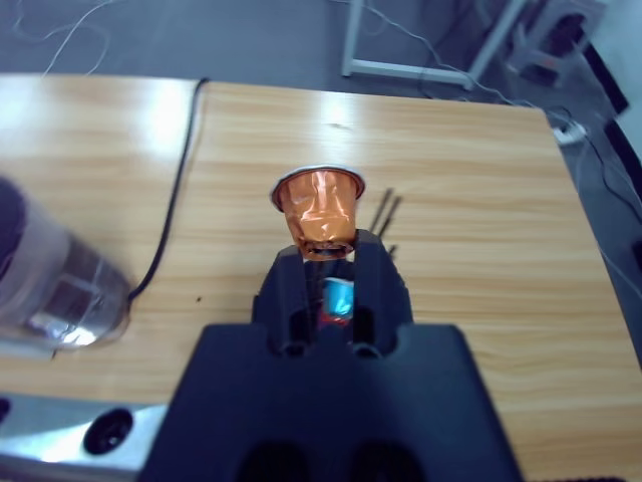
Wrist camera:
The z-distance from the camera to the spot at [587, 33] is 1605 mm.
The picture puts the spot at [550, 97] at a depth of 1743 mm.
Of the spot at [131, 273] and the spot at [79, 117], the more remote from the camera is the spot at [79, 117].
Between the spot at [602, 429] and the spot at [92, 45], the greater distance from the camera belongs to the spot at [92, 45].
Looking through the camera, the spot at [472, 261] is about 398 mm away.
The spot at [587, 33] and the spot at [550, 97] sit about 377 mm from each other.
